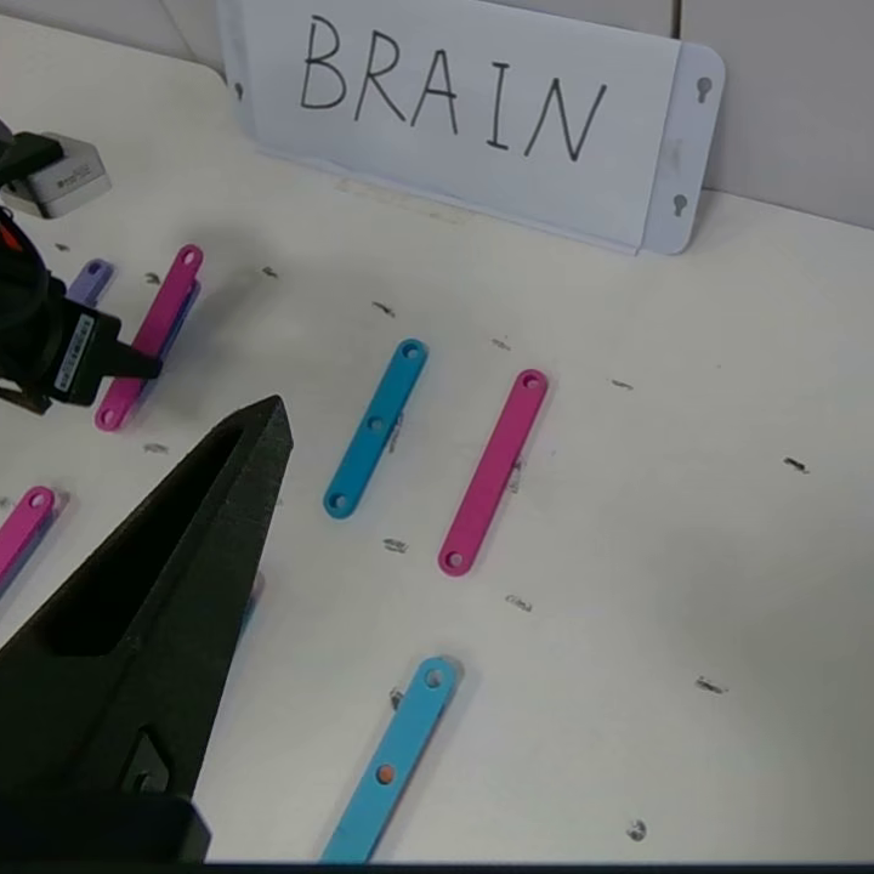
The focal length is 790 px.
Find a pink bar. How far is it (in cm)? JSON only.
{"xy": [529, 390], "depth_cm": 45.9}
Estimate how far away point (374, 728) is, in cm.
39.9
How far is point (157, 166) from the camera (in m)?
0.585
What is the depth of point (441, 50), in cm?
47.6
